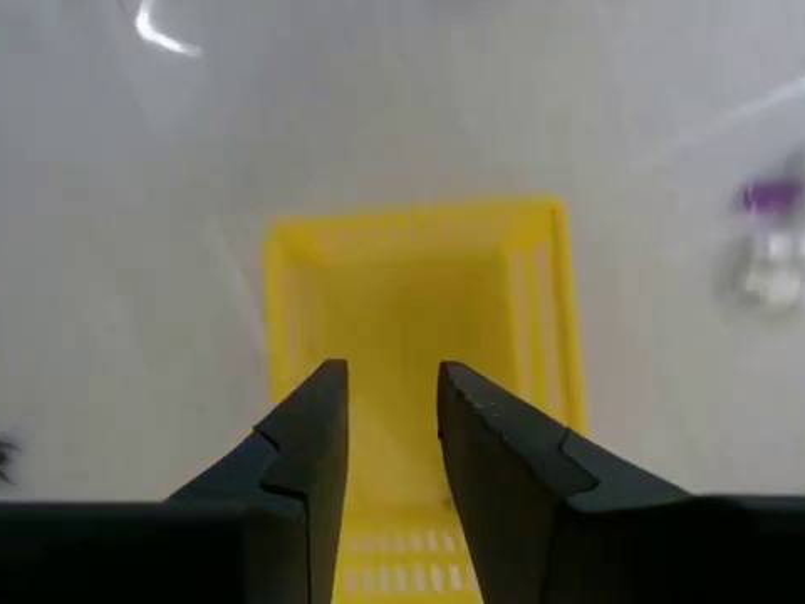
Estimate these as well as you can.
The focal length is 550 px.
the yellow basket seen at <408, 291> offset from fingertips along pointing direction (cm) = 14.4
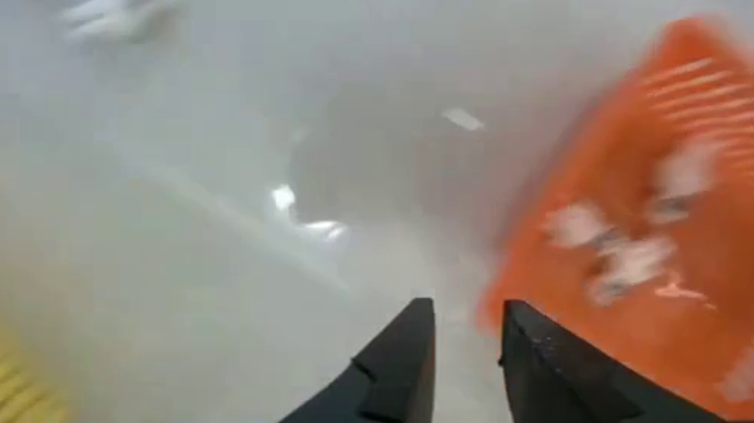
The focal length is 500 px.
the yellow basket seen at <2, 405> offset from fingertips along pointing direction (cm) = 5.8
